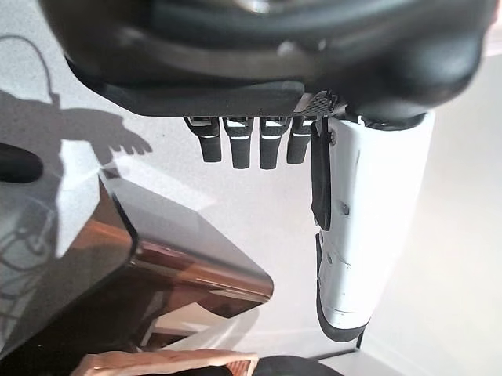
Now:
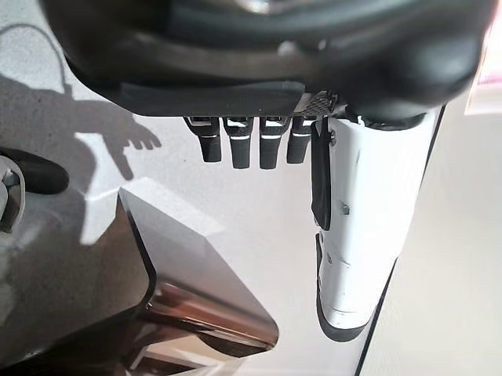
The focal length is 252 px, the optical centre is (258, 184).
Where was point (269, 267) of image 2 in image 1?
[264, 235]
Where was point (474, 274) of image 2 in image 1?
[464, 220]
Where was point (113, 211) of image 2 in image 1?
[96, 193]
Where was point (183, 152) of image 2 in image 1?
[160, 127]
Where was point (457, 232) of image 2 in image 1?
[445, 182]
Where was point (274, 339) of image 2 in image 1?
[269, 291]
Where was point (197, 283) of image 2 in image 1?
[183, 243]
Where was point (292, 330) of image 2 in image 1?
[295, 293]
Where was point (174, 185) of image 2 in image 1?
[156, 162]
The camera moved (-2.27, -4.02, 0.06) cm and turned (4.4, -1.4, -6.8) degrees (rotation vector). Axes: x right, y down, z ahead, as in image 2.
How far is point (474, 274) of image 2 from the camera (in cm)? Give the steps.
Match in image 1: (464, 220)
Lens distortion: small
With the camera's turn undone = (464, 220) rotated by (-4.4, 1.4, 6.8) degrees = (471, 267)
Disparity in y = 267 - 274 = -7 px, too small to triangulate
Estimated depth ~ 135.5 cm
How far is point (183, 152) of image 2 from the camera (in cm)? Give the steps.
Match in image 1: (160, 127)
Lens distortion: small
With the camera's turn undone = (160, 127) rotated by (-4.4, 1.4, 6.8) degrees = (175, 137)
Disparity in y = 137 - 152 = -15 px
Pixels from centre = 137 - 184 = -47 px
Depth = (focal length * move down - pixels from centre * move ahead) / disparity = (252 * (-4.02) - (-47) * 0.06) / (-15) = (-1013.04 - (-2.82)) / (-15) = -1010.22 / (-15) = 67.3 cm
